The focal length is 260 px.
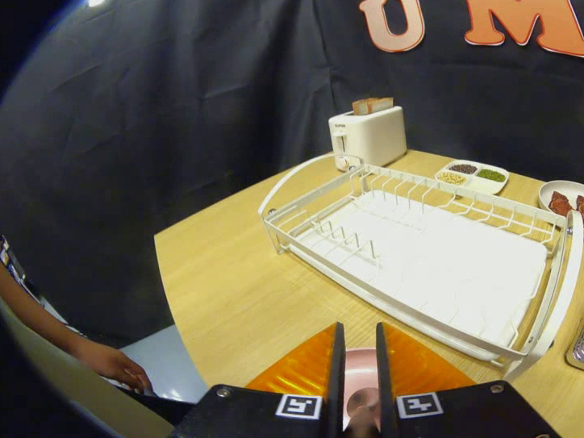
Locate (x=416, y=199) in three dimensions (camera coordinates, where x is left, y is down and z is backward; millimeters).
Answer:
(-230, -42, -453)

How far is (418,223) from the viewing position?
38.1 centimetres

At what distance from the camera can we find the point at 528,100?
1.225 ft

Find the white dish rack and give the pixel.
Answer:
[564, 273]

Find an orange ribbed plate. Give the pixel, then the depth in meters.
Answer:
[297, 370], 0.096 meters

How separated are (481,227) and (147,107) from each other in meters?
1.021

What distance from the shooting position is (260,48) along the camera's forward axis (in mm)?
796

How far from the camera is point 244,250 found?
0.463 m

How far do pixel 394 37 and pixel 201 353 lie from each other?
1014mm

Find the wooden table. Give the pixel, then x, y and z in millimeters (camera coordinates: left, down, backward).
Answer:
(222, 281), at (115, 111, -403)

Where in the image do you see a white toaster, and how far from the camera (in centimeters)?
(367,135), 53.6 centimeters

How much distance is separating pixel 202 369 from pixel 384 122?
0.638 meters

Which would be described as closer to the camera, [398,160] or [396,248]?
[396,248]

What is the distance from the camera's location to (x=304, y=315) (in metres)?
0.295

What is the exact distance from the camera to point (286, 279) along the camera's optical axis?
14.32 inches

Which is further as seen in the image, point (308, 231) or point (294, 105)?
point (294, 105)

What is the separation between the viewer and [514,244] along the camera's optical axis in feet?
0.894

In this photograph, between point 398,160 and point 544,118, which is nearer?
point 544,118

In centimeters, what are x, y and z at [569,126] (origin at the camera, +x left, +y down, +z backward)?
(-60.3, -25.5, -30.3)

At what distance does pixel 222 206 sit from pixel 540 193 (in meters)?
0.730

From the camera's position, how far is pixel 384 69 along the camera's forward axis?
2.388ft
